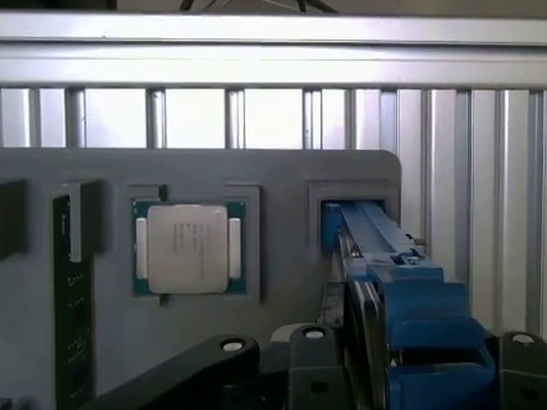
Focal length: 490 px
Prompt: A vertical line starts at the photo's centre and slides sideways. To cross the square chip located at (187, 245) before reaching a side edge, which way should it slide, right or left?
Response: left

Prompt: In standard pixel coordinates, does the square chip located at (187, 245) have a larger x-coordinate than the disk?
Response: no

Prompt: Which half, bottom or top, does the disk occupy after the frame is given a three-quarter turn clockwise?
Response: top

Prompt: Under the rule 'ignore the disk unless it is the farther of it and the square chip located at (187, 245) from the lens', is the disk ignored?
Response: yes

